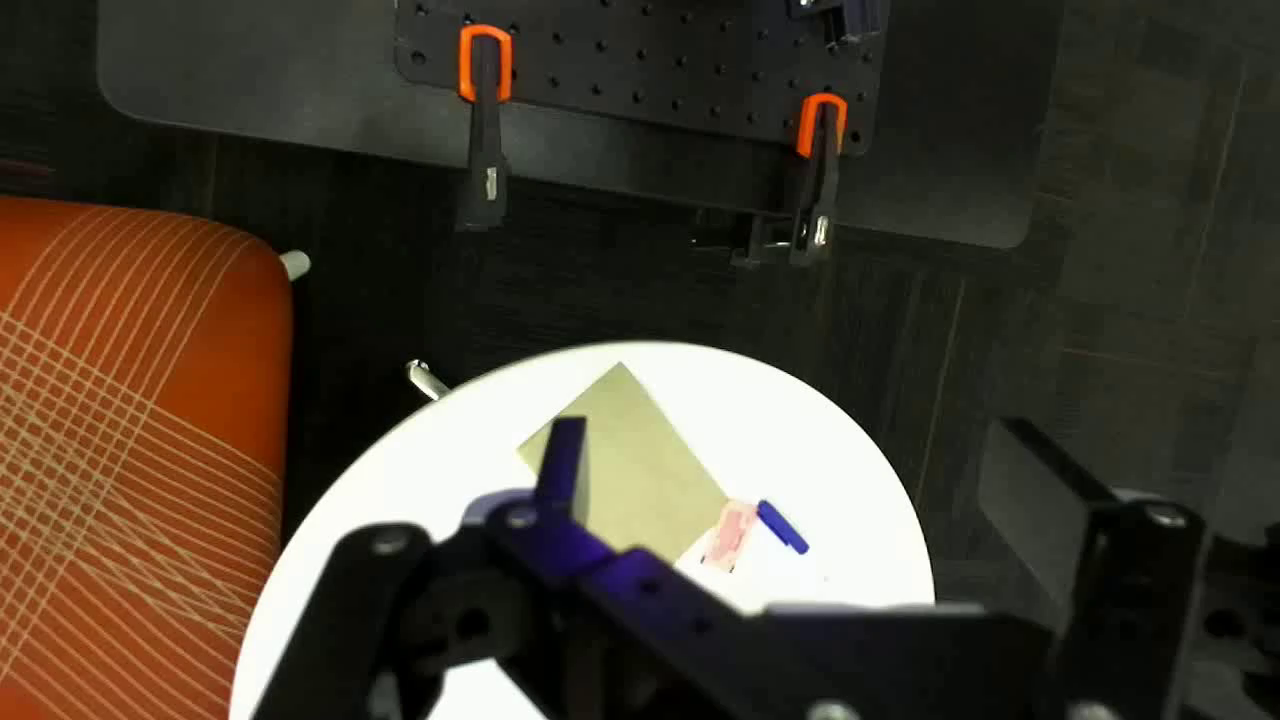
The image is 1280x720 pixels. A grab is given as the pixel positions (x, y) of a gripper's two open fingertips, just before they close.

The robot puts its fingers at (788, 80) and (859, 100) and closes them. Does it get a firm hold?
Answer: No

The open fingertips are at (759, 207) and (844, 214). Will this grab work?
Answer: Yes

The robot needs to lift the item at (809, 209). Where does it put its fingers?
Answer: [[765, 173], [848, 197]]

